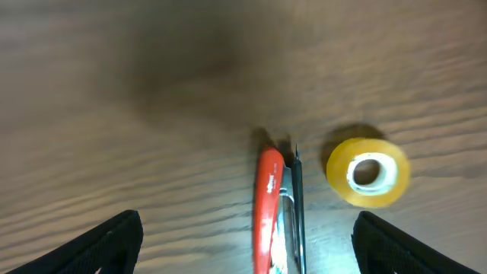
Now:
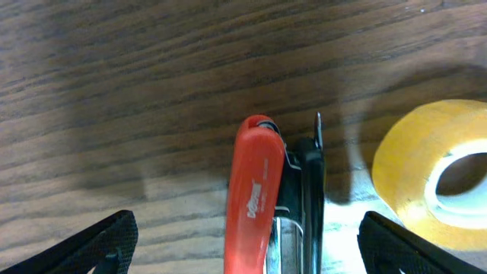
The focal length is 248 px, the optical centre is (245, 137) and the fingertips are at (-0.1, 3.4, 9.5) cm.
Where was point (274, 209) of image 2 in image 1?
[279, 189]
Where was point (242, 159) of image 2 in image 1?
[262, 163]
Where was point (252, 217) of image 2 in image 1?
[269, 192]
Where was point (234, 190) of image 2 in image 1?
[260, 179]
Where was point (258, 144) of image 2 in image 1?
[271, 156]
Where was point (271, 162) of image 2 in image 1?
[277, 164]
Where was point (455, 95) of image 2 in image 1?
[358, 135]
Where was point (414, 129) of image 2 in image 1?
[341, 150]
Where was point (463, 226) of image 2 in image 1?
[371, 195]
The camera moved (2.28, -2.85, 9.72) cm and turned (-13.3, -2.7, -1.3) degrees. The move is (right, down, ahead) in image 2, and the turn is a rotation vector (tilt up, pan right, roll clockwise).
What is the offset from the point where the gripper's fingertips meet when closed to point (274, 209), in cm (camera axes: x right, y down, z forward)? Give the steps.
In image 1: (279, 189)
Lens distortion: small
Corrected for the turn = (279, 189) rotated by (13.3, 2.7, 1.3) degrees = (290, 132)
Shift in y = 132 - 209 = -77 px
Pixels from centre = 132 - 137 = -5 px
Depth = (focal length · move down - pixels from centre · move ahead) / shift = (248 · (-2.85) - (-5) · 9.72) / (-77) = (-706.8 - (-48.6)) / (-77) = -658.2 / (-77) = 8.5 cm
Right of the camera = (x - centre x) · depth / focal length = (274 - 245) · 8.5 / 248 = 1.0 cm
Down from the camera = (y - centre y) · depth / focal length = (209 - 137) · 8.5 / 248 = 2.5 cm
Offset = (right, down, depth) - fingertips = (1.0, 2.5, 8.5) - (-0.1, 3.4, 9.5) = (1.1, -0.9, -1.0) cm
Is that point where the fingertips would close? maybe
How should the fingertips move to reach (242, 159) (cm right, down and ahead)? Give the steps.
In image 1: (262, 163)
Lens distortion: small
Corrected for the turn = (262, 163) rotated by (13.3, 2.7, 1.3) degrees = (274, 106)
Shift in y = 106 - 159 = -53 px
Pixels from centre = 106 - 137 = -31 px
Depth = (focal length · move down - pixels from centre · move ahead) / shift = (248 · (-2.85) - (-31) · 9.72) / (-53) = (-706.8 - (-301.32)) / (-53) = -405.48 / (-53) = 7.7 cm
Right of the camera = (x - centre x) · depth / focal length = (242 - 245) · 7.7 / 248 = -0.1 cm
Down from the camera = (y - centre y) · depth / focal length = (159 - 137) · 7.7 / 248 = 0.7 cm
Offset = (right, down, depth) - fingertips = (-0.1, 0.7, 7.7) - (-0.1, 3.4, 9.5) = (0.0, -2.7, -1.8) cm
Is that point where the fingertips would close? no
